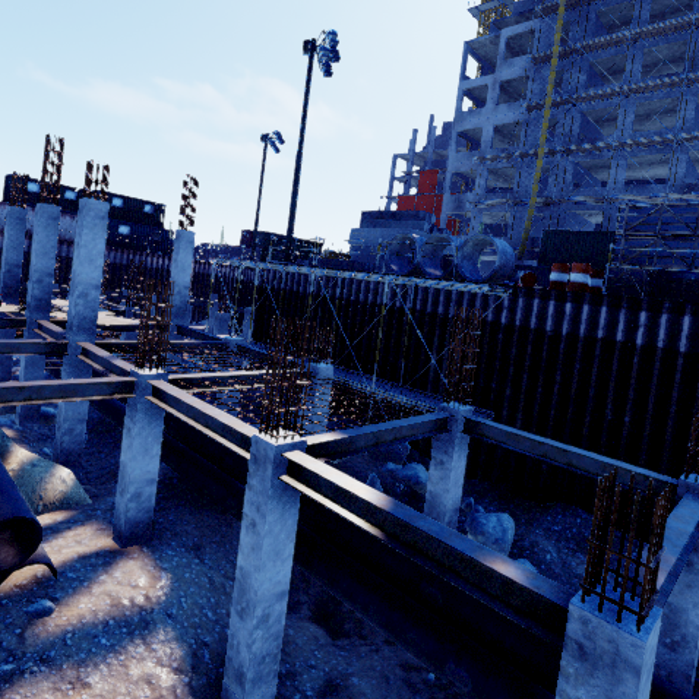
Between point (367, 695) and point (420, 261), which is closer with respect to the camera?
point (367, 695)

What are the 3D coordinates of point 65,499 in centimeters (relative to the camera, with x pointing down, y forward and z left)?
(406, 1429, 778)

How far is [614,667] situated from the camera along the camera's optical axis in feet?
12.6

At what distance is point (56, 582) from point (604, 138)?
4034cm

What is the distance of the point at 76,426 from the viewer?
14.9 m

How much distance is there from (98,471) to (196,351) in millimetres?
5784

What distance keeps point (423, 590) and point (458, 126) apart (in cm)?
4429

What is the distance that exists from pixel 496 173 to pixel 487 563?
45.1 m

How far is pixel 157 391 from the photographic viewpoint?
1081cm

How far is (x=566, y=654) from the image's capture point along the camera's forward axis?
412 centimetres

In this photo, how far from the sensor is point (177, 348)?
1677 centimetres

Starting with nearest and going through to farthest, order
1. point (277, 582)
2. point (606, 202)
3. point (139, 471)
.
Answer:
point (277, 582) < point (139, 471) < point (606, 202)

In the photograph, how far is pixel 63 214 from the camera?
1630 inches

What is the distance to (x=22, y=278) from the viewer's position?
38.5 metres

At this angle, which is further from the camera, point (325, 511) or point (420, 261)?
point (420, 261)

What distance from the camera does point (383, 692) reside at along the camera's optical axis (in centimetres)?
882

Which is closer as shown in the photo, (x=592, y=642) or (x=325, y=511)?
(x=592, y=642)

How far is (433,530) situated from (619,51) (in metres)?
41.7

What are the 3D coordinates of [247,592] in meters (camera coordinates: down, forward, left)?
(3.68, 7.69, 1.49)

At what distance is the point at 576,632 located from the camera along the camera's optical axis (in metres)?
4.04

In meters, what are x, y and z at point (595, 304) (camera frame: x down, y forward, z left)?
(-1.30, 12.58, -7.04)

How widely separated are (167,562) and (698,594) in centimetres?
1019

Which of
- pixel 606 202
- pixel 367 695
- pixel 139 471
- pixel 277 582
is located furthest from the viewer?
pixel 606 202
